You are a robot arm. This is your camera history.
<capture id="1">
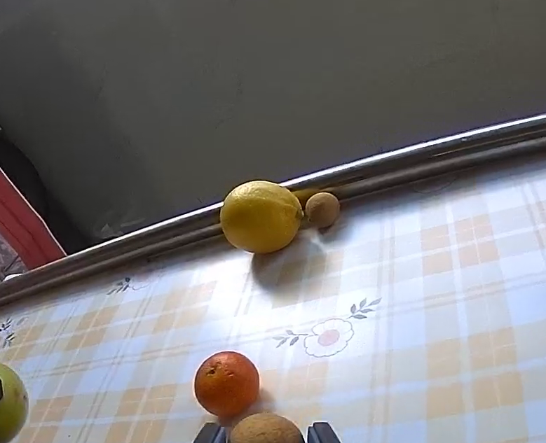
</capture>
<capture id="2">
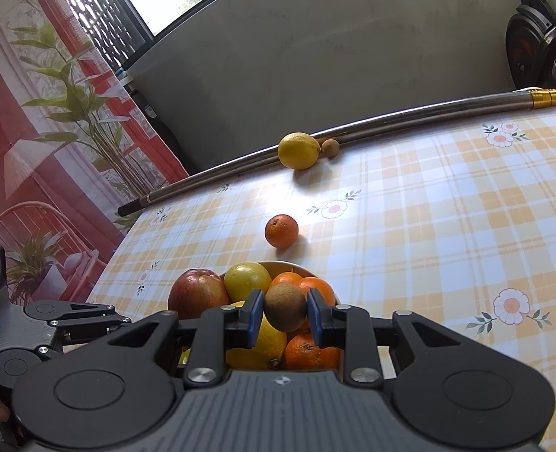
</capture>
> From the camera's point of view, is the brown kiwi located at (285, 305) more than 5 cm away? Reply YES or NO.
YES
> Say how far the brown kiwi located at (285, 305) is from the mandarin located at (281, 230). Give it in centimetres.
17.7
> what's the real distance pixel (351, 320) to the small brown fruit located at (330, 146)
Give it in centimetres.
34.4
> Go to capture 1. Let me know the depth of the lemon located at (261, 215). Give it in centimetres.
38.8
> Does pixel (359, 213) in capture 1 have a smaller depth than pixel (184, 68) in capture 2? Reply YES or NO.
YES
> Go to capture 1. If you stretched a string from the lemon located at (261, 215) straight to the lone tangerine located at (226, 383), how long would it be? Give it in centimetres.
14.6
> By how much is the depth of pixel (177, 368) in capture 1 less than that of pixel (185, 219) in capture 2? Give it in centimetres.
14.5
